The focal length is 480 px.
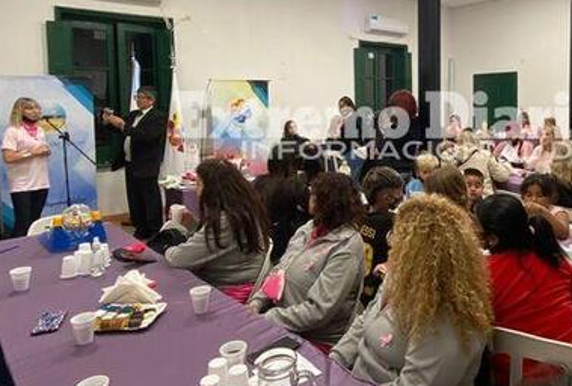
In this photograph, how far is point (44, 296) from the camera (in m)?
2.45

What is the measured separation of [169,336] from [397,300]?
2.76ft

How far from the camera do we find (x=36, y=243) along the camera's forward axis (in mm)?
3281

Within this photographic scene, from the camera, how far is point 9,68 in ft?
19.9

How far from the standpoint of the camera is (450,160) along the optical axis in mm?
4217

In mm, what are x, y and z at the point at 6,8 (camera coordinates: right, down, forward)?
(-3004, -2094, 5917)

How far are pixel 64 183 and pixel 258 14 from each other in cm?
358

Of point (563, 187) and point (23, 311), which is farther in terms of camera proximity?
point (563, 187)

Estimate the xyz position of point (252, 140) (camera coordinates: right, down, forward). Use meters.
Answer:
(-0.44, -0.81, 7.55)

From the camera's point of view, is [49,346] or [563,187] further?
[563,187]

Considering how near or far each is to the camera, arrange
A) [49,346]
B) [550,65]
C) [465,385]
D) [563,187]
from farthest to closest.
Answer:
[550,65], [563,187], [49,346], [465,385]

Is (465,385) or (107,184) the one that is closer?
(465,385)

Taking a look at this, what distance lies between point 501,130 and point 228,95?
17.1 feet

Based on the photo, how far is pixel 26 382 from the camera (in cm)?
174

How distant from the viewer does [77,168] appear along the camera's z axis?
6.22 m

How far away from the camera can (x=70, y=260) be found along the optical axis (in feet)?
8.89

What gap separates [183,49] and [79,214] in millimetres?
4407

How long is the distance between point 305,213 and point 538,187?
147 centimetres

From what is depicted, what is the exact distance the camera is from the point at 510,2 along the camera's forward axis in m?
8.66

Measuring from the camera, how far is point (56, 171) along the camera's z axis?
20.0 feet

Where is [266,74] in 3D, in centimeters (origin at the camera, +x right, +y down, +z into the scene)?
(-27, -191, 778)

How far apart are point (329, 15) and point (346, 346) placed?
7.41 metres

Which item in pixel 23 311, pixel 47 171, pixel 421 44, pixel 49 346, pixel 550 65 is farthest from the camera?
pixel 550 65
